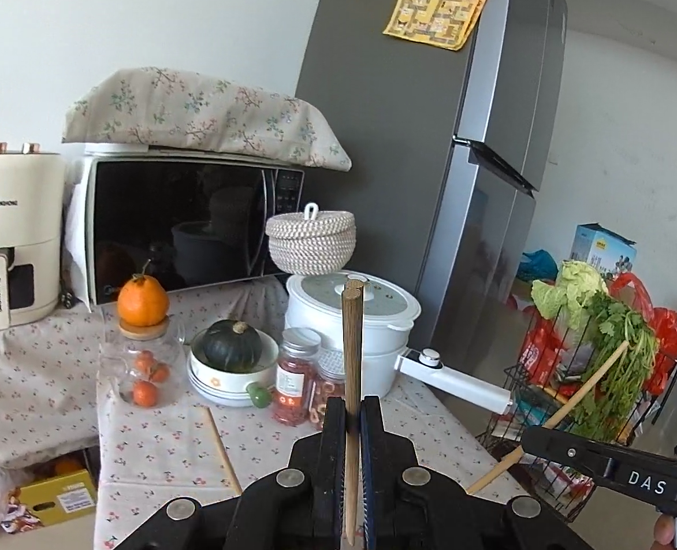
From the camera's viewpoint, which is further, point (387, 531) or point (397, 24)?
point (397, 24)

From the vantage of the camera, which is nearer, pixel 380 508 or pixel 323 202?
pixel 380 508

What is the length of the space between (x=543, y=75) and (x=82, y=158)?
1328mm

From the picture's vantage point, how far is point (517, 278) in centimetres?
261.8

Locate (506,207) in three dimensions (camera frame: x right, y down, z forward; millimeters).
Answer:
(512, -220, 991)

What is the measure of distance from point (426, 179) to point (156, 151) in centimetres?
56.6

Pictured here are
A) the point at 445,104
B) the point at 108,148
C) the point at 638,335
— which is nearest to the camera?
the point at 638,335

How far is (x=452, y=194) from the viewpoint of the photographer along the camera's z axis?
743mm

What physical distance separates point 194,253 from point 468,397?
55.8cm

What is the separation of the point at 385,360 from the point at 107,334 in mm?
512

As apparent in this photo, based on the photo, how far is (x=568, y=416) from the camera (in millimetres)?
503

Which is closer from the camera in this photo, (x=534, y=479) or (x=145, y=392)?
(x=145, y=392)

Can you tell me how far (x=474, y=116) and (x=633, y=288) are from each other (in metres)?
0.480

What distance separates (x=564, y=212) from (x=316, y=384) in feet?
9.864

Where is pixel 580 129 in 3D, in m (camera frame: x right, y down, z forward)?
(2.109, -1.374, 2.426)

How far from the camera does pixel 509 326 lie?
2.189 meters

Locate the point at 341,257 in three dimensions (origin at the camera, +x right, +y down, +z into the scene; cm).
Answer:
(0.5, -3.2, 64.8)

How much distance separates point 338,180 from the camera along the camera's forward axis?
93.8cm

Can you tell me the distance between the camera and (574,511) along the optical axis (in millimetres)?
467

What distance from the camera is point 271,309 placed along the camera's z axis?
857 millimetres

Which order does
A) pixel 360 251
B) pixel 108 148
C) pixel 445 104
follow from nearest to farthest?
1. pixel 108 148
2. pixel 445 104
3. pixel 360 251

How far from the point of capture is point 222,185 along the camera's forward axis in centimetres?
63.1

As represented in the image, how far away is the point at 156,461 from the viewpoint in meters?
0.379
